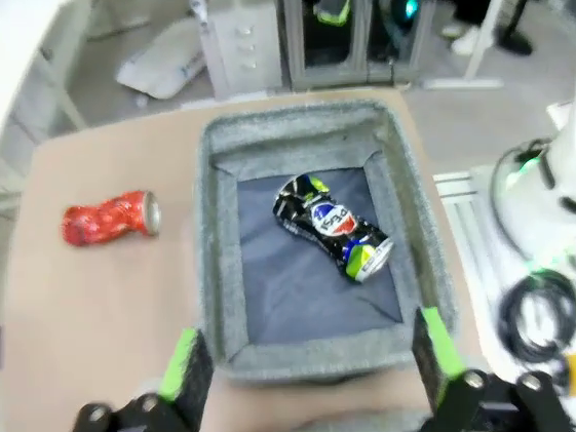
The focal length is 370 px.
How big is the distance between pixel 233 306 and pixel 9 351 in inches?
12.40

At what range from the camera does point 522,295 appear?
0.476 metres

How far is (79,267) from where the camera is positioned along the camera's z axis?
0.414 metres

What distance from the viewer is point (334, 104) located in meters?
0.405

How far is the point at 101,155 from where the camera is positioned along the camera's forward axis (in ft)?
1.617

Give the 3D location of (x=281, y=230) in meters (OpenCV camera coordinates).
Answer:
(-0.007, 0.016, 0.419)

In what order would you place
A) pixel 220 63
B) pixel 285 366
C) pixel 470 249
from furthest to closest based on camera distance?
pixel 220 63, pixel 470 249, pixel 285 366

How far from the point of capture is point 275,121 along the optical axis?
41.4cm

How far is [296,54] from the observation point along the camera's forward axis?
4.795ft

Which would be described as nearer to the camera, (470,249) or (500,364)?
(500,364)

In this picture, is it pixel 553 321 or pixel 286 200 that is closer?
pixel 286 200

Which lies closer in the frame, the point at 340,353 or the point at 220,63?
the point at 340,353

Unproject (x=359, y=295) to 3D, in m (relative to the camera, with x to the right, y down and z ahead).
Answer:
(0.076, 0.083, 0.380)

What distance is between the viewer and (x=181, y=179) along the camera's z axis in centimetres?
46.6

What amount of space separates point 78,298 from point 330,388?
1.018ft

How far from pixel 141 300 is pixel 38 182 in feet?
0.901

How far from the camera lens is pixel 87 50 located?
2085mm

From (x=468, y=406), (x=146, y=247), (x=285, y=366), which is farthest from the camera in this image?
(x=146, y=247)

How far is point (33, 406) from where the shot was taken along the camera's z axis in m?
0.330

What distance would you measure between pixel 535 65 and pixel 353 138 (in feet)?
7.555

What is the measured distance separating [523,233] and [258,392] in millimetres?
451

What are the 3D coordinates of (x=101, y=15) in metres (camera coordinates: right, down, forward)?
(-1.409, -1.526, 2.282)

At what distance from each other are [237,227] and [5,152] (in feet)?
5.073
